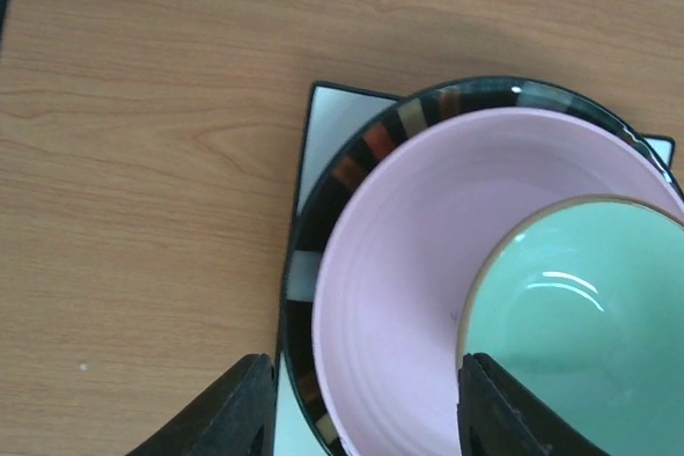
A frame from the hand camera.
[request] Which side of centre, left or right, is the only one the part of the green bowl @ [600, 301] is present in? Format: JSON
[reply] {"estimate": "right"}
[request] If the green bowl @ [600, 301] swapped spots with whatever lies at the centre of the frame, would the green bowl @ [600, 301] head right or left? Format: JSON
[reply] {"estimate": "left"}
